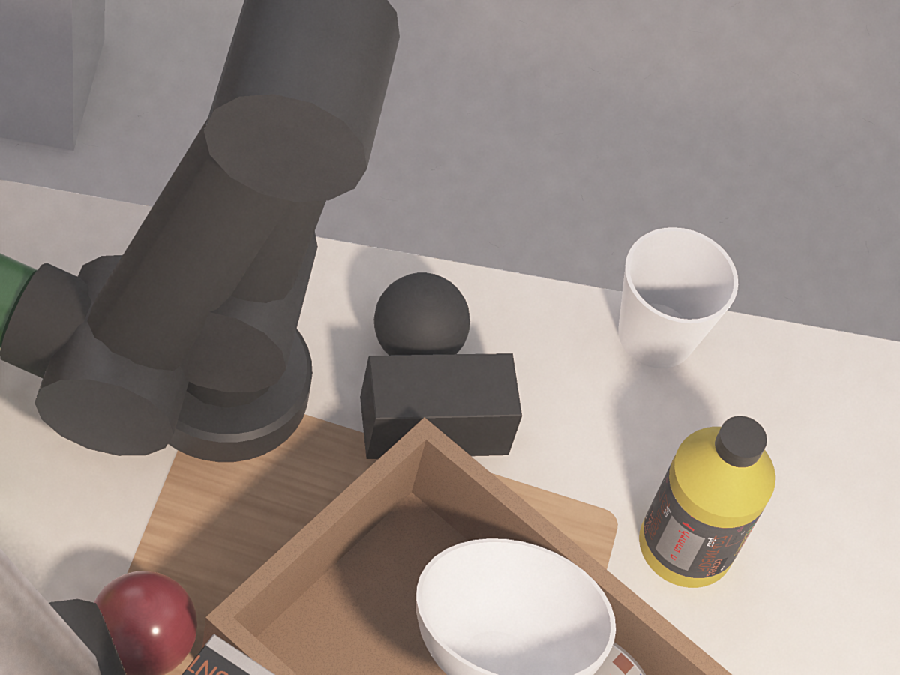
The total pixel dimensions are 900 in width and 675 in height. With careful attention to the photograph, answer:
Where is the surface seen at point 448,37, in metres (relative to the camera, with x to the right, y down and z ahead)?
(-0.003, -0.420, 2.870)

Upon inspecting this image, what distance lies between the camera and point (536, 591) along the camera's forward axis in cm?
129.0

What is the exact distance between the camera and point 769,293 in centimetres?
271.0

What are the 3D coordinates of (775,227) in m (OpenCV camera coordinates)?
(0.439, -0.148, 2.772)

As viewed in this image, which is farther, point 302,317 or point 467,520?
point 302,317

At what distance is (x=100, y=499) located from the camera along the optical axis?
1.348 meters

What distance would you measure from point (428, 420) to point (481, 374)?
50 mm

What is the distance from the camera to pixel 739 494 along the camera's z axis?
4.220ft

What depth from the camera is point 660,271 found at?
1.469 metres

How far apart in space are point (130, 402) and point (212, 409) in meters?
0.095

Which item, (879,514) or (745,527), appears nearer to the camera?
(745,527)

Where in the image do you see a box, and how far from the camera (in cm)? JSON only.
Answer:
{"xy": [443, 398], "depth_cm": 136.3}

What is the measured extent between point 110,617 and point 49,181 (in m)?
1.481

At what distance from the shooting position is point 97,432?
4.293ft

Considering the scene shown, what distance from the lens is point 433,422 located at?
136.0 centimetres

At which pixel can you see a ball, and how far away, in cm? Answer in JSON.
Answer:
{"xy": [421, 316], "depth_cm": 138.7}

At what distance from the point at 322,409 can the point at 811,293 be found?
143.2cm

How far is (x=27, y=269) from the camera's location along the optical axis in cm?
130.6

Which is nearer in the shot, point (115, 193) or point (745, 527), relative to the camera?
point (745, 527)
